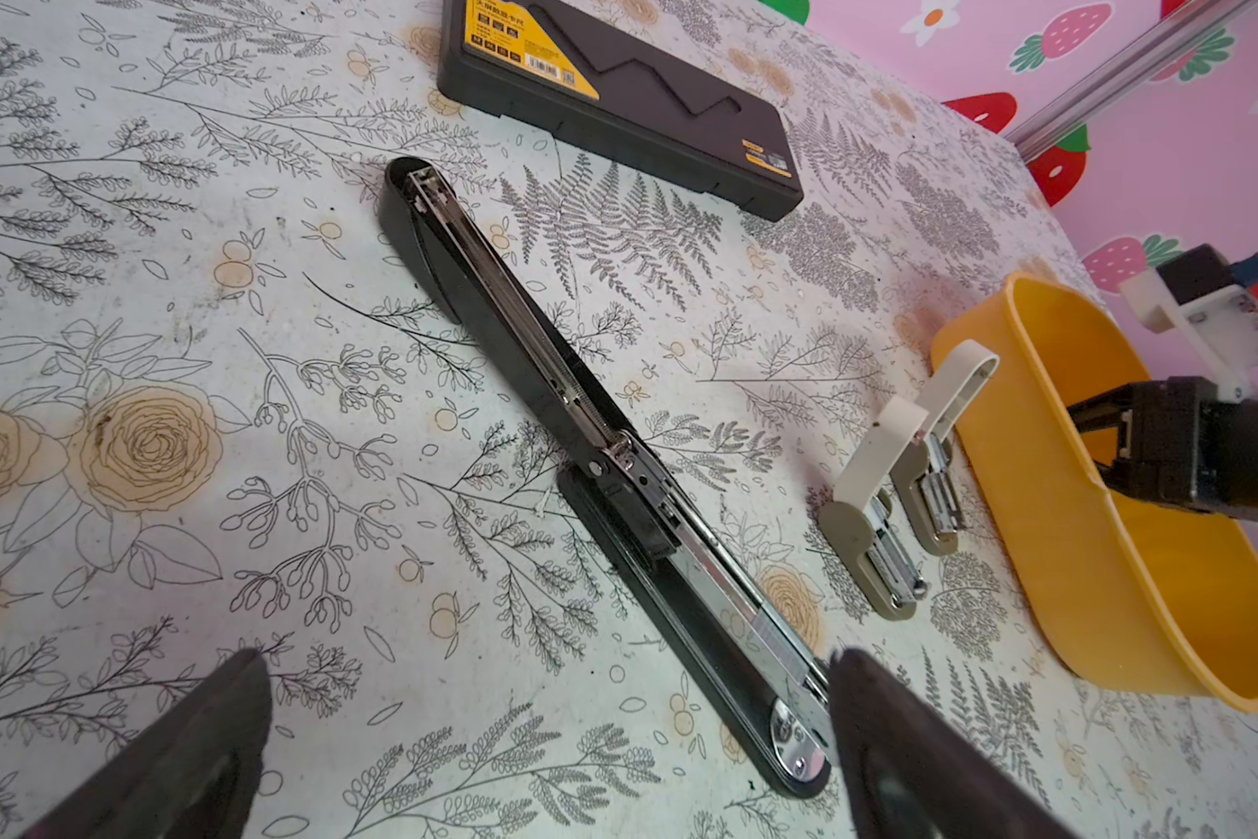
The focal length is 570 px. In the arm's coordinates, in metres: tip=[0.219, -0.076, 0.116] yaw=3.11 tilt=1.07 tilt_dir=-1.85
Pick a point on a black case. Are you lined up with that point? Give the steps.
Black case: pixel (672, 121)
Where the gripper would land if it went straight down: (400, 707)
Offset right in the image ~ 0.122 m
Offset up in the image ~ 0.291 m
Image right, in the arm's axes = (cos(yaw), sin(yaw)) = (cos(3.11), sin(3.11)) = (-1.000, 0.032)
Image up, in the arm's axes = (-sin(yaw), cos(yaw)) = (-0.032, -1.000)
Move = offset right * image right + offset up * image up = 0.122 * (-1.000, 0.032) + 0.291 * (-0.032, -1.000) = (-0.131, -0.287) m
New position = tip + move = (0.219, -0.076) + (-0.131, -0.287) = (0.088, -0.363) m
Length of the move = sqrt((-0.131)**2 + (-0.287)**2) = 0.315 m
Lined up (within 0.02 m)? 0.315 >= 0.02, so no
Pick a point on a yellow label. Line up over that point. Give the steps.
Yellow label: pixel (501, 29)
Where the gripper would land if it went straight down: (400, 707)
Offset right in the image ~ 0.008 m
Offset up in the image ~ 0.297 m
Image right, in the arm's axes = (cos(yaw), sin(yaw)) = (cos(3.11), sin(3.11)) = (-1.000, 0.032)
Image up, in the arm's axes = (-sin(yaw), cos(yaw)) = (-0.032, -1.000)
Move = offset right * image right + offset up * image up = 0.008 * (-1.000, 0.032) + 0.297 * (-0.032, -1.000) = (-0.018, -0.297) m
New position = tip + move = (0.219, -0.076) + (-0.018, -0.297) = (0.201, -0.373) m
Length of the move = sqrt((-0.018)**2 + (-0.297)**2) = 0.298 m
Lined up before moving (within 0.02 m)? 0.298 >= 0.02, so no
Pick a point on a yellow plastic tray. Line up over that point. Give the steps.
Yellow plastic tray: pixel (1161, 613)
Where the gripper would land if it went straight down: (400, 707)
Offset right in the image ~ 0.361 m
Offset up in the image ~ 0.037 m
Image right, in the arm's axes = (cos(yaw), sin(yaw)) = (cos(3.11), sin(3.11)) = (-1.000, 0.032)
Image up, in the arm's axes = (-sin(yaw), cos(yaw)) = (-0.032, -1.000)
Move = offset right * image right + offset up * image up = 0.361 * (-1.000, 0.032) + 0.037 * (-0.032, -1.000) = (-0.362, -0.025) m
New position = tip + move = (0.219, -0.076) + (-0.362, -0.025) = (-0.143, -0.101) m
Length of the move = sqrt((-0.362)**2 + (-0.025)**2) = 0.363 m
Lined up before moving (within 0.02 m)? 0.363 >= 0.02, so no
